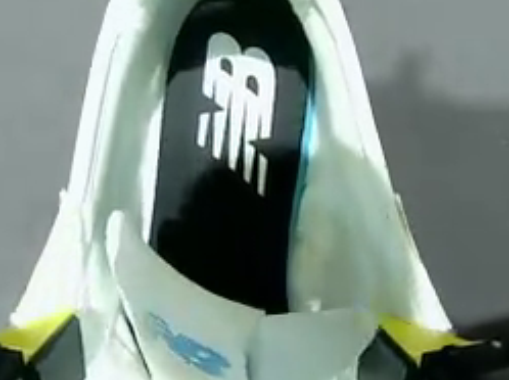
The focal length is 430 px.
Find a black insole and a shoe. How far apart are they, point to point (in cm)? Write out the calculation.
Black insole: at (236, 115), depth ≈ 16.0 cm
Shoe: at (229, 252), depth ≈ 16.4 cm
Difference across the image ≈ 5.2 cm
Depth difference = 16.4 - 16.0 = 0.4 cm
Straight-line distance = √(difference across the image² + depth difference²) = √(5.2² + 0.4²) = 5.2 cm
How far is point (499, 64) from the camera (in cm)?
20.2
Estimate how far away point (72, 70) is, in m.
0.209
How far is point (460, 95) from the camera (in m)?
0.203
